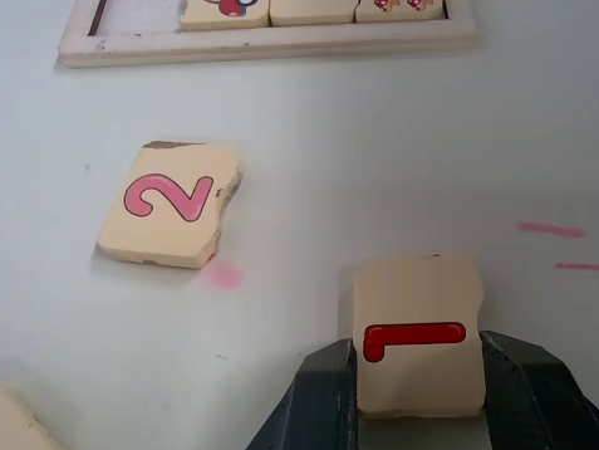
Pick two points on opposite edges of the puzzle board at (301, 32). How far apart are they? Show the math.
Actual span ≈ 12.9 cm
Edge pixels: (65, 32), (476, 32)
Span in the image = 476 - 65 = 411 px
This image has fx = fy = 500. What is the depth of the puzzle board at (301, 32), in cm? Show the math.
Depth = focal length · actual span / span in the image = 500 · 12.9 / 411 = 15.7 cm
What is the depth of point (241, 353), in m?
0.107
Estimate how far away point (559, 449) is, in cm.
6.4
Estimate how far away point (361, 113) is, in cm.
14.0
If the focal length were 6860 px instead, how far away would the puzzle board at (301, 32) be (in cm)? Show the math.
Depth = focal length · actual span / span in the image = 6860 · 12.9 / 411 = 215.3 cm
